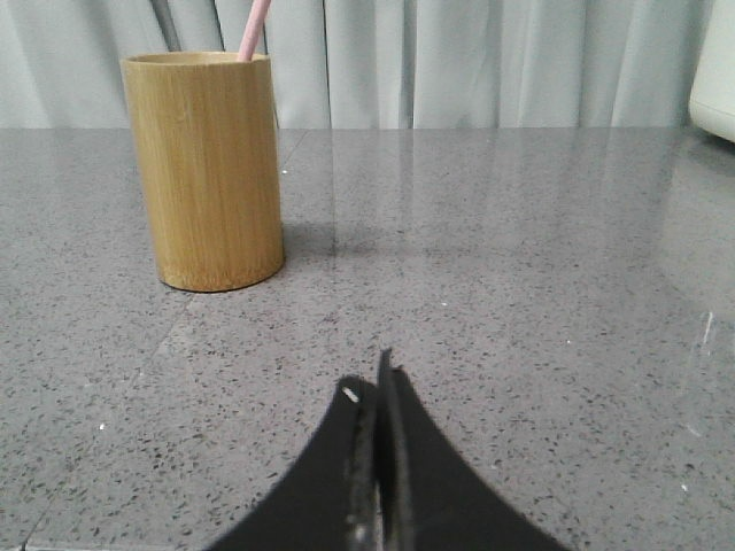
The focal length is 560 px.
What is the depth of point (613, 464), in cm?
21.3
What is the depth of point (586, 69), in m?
0.702
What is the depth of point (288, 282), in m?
0.352
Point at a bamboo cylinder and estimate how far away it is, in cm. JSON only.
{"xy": [200, 106], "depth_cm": 29.6}
